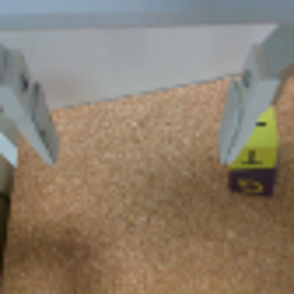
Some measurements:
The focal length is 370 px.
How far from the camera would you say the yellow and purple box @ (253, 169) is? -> 28.2 cm.
